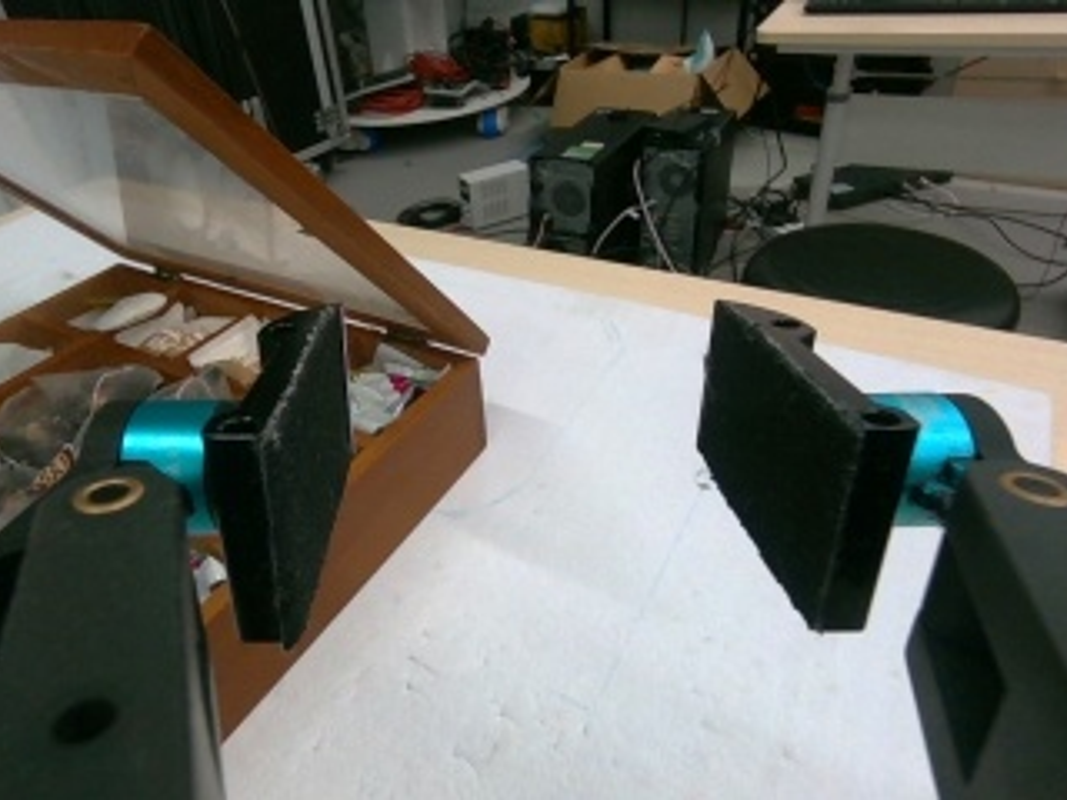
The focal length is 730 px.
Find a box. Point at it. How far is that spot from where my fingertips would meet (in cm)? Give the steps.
Where the fingertips would meet: at (527, 441), depth ≈ 11.2 cm
Box: at (618, 75), depth ≈ 236.0 cm
Forward = object depth - fingertip depth = 236.0 - 11.2 = 224.8 cm
Right of the fingertips ≈ 47.7 cm
Down from the fingertips ≈ -106.4 cm
Total distance = √(forward² + right² + down²) = √(224.8² + 47.7² + (-106.4)²) = 253.2 cm
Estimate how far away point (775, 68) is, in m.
2.562
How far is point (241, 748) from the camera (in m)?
0.239
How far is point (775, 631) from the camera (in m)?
0.255
